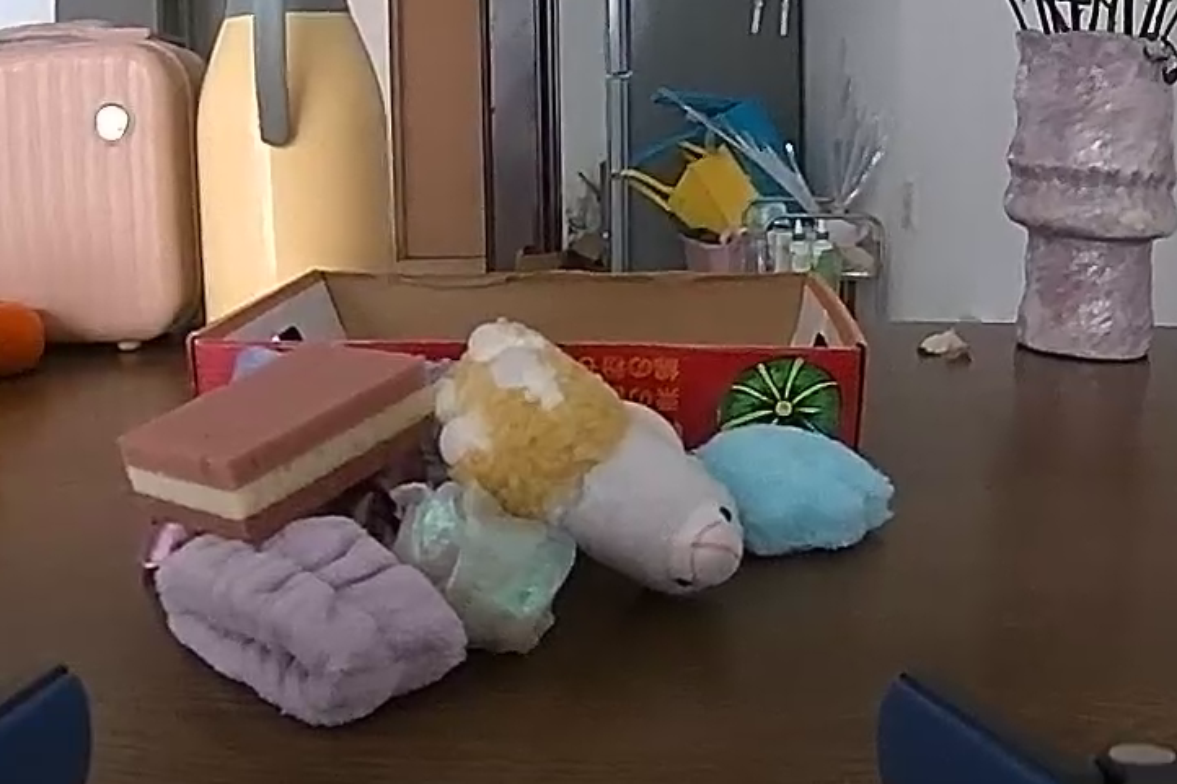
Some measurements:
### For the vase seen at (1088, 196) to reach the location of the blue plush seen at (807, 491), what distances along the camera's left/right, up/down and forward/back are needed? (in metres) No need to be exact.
left by 0.30 / down by 0.18 / back by 0.30

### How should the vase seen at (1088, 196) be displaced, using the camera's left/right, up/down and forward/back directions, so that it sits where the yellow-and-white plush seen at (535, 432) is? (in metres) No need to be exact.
left by 0.41 / down by 0.15 / back by 0.38

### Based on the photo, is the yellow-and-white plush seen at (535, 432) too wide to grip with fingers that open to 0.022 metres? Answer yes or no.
Yes

